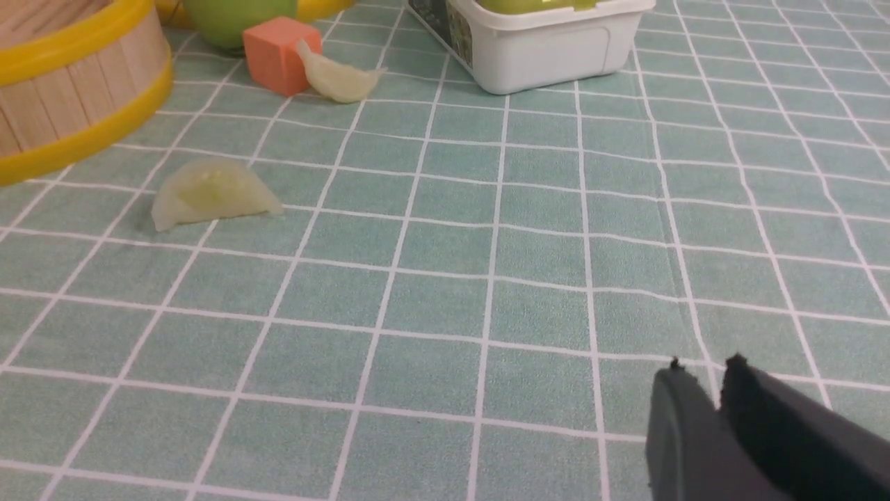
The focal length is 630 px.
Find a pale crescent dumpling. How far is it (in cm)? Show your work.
Position in the image: (214, 190)
Edges: (209, 157), (218, 218)
Apparent span = sqrt((218 - 209)**2 + (218 - 157)**2) = 62 px
Real span ~ 3.1 cm
Distance = focal length * real span / apparent span = 630 * 3.1 / 62 = 31.5 cm
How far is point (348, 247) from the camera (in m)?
0.32
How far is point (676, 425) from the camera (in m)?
0.09
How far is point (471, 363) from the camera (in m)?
0.27
